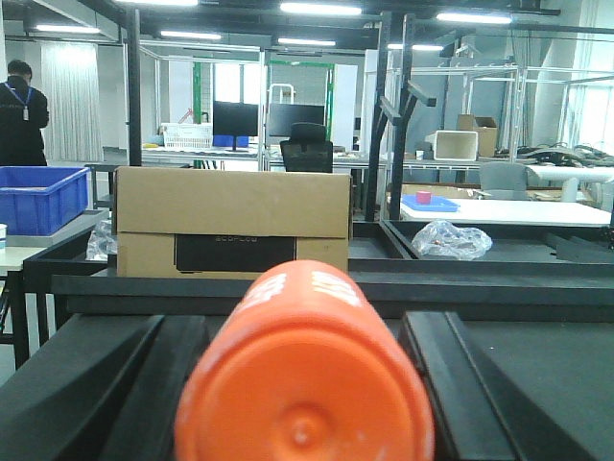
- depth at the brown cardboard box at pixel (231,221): 92.3cm
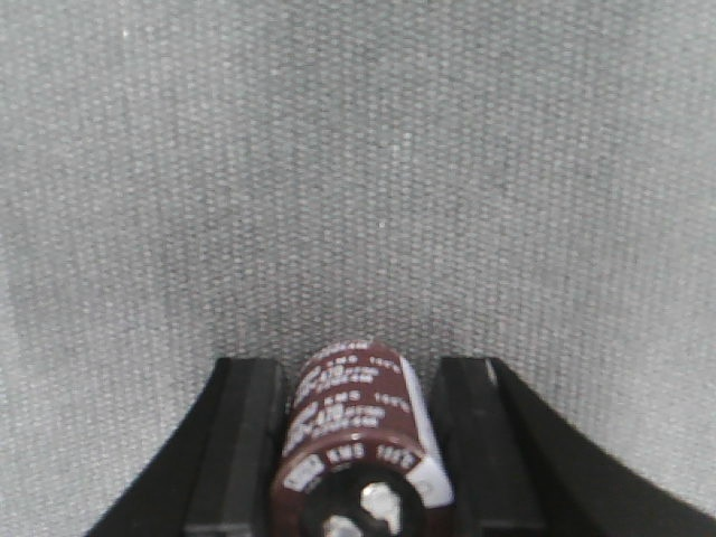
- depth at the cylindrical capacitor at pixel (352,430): 8.1cm
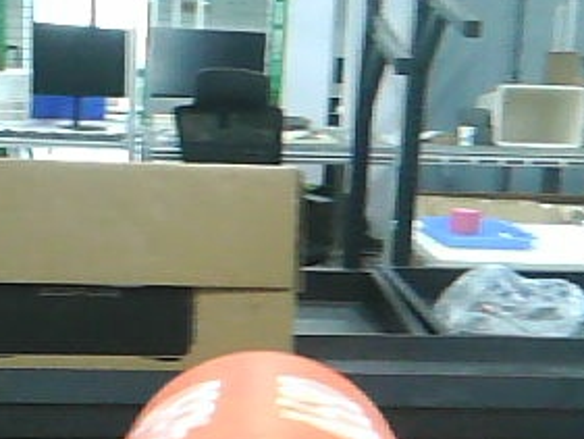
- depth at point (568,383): 108.1cm
